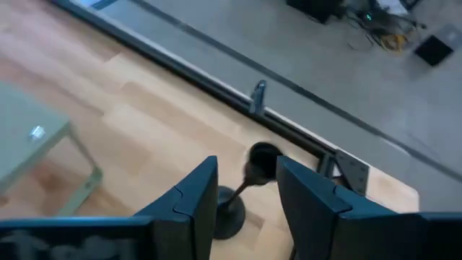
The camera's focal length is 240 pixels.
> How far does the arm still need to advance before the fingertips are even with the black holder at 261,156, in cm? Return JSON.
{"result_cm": 7}
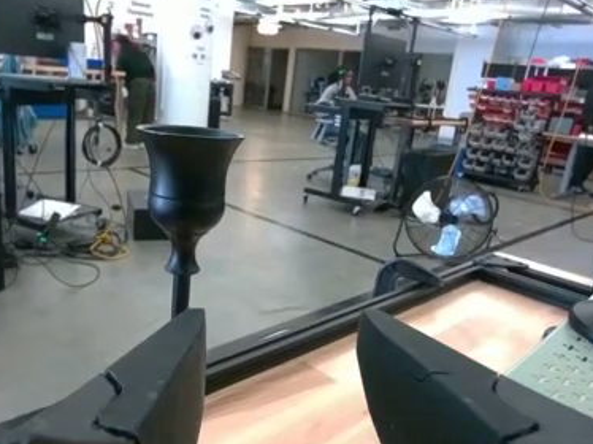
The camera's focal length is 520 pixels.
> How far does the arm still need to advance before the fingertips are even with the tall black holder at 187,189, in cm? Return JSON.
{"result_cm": 5}
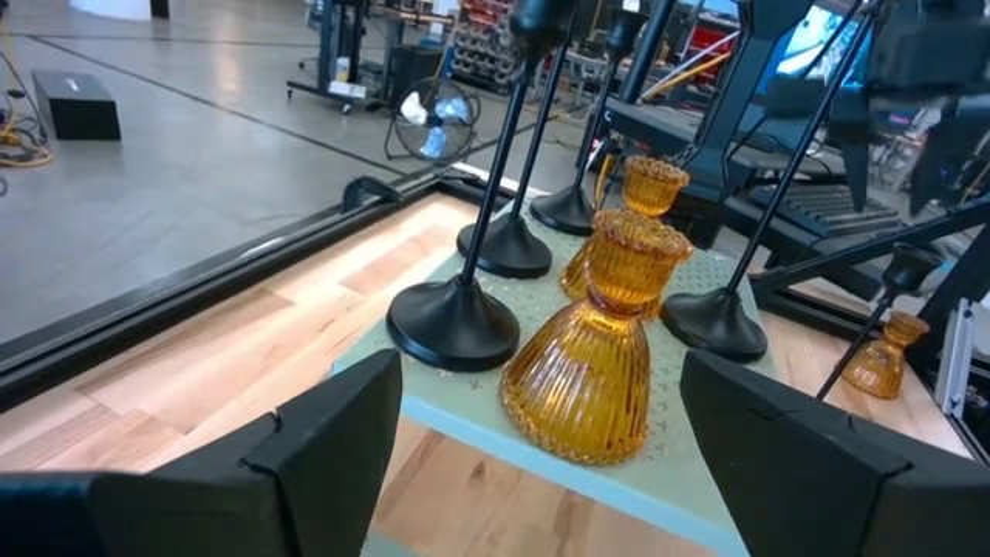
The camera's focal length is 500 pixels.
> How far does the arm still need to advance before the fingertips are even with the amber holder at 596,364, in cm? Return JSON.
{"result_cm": 9}
